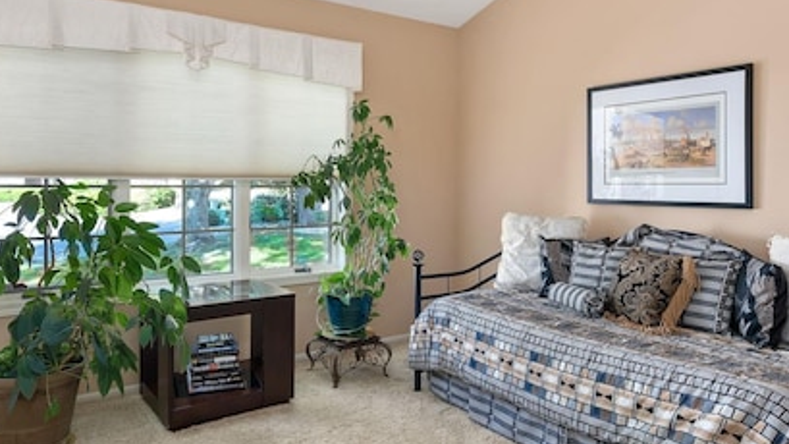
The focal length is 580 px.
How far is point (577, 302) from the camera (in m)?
3.07
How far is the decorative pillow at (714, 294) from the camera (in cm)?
276.6
